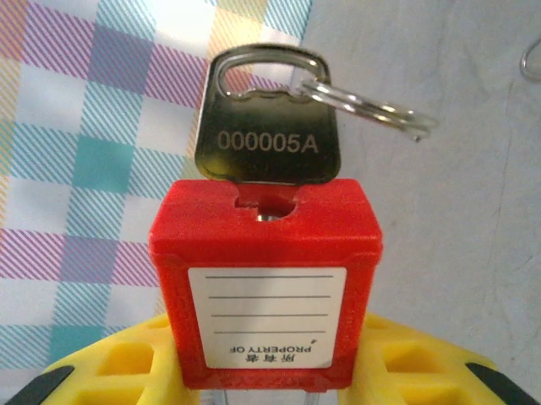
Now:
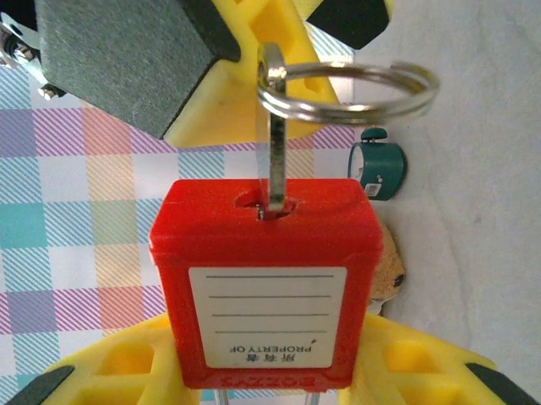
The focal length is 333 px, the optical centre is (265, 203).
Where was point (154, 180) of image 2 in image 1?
[46, 104]
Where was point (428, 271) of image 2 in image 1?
hidden
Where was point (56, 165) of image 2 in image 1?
out of view
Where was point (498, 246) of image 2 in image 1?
[406, 249]
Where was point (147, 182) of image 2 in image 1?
[36, 104]
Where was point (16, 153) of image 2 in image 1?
out of view
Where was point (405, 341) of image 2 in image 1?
on the gripper
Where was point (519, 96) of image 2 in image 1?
[458, 124]
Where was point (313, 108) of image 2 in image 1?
moved
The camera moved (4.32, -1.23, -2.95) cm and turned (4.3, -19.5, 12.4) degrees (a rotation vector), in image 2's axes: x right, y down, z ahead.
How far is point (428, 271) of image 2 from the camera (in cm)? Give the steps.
Match in image 1: hidden, so can't triangulate
Depth ≈ 39.1 cm
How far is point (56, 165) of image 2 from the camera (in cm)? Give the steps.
Match in image 1: out of view, so can't triangulate
Depth ≈ 62.7 cm
